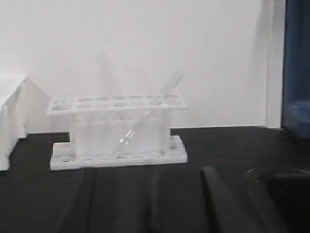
Relative to the camera, point (123, 123) sits at a depth of 850 millimetres.
The z-distance from the camera to point (289, 128) is 959 millimetres.
Point (1, 38) is at a depth of 928 millimetres.
Point (290, 80) appears at a camera distance of 964 millimetres.
From point (123, 123) to point (290, 80) it is 328 millimetres.
Point (10, 159) lies at roughly 875 millimetres from the camera.
